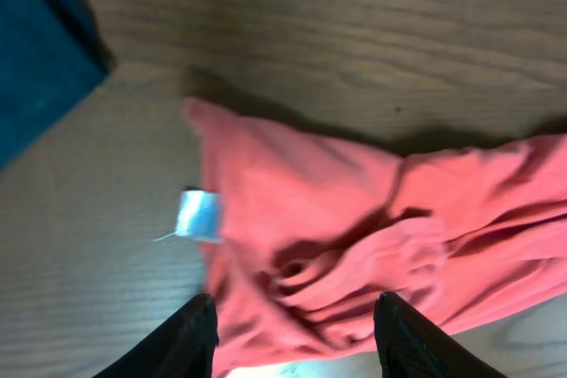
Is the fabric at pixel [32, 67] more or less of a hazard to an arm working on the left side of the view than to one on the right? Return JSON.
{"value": "more"}
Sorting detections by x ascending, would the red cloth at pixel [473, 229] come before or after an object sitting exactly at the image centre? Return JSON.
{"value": "after"}
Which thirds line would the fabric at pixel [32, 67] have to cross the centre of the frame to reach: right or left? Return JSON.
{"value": "right"}
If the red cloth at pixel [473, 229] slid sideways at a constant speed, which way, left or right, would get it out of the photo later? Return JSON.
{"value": "left"}
